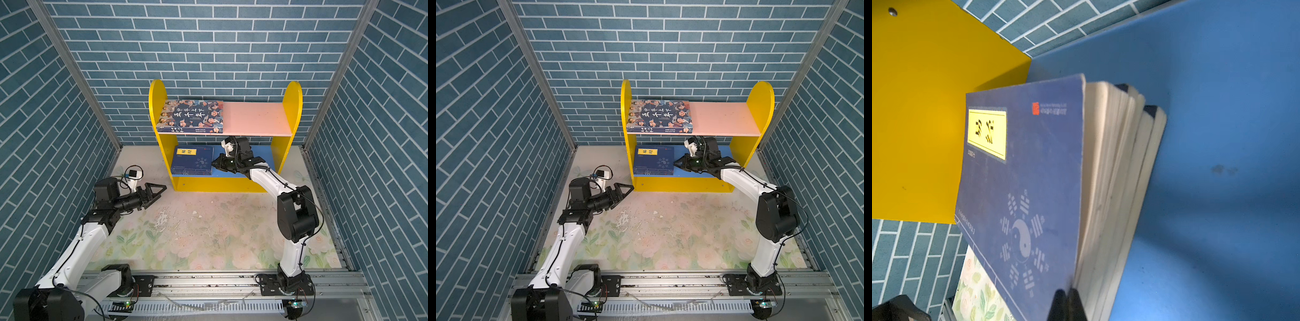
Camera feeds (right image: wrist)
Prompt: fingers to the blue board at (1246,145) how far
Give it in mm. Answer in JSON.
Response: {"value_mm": 105}

